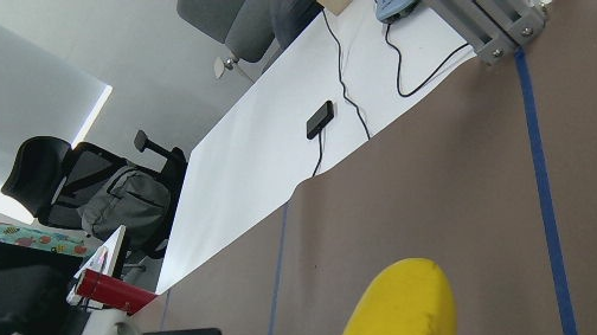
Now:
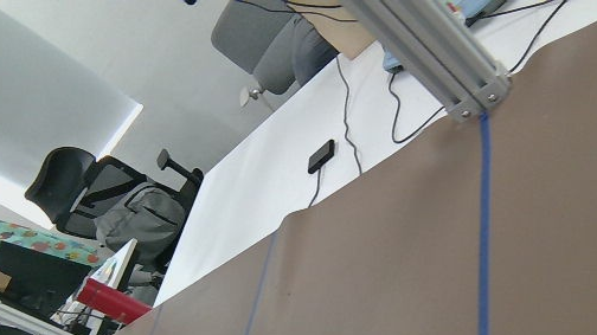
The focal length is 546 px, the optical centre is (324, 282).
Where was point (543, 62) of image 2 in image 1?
out of view
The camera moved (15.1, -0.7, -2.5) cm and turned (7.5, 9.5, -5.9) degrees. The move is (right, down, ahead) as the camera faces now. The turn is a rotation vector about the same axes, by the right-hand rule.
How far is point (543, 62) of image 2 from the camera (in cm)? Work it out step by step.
Same point in image 1: out of view, so can't triangulate
Estimated depth ~ 43.7 cm
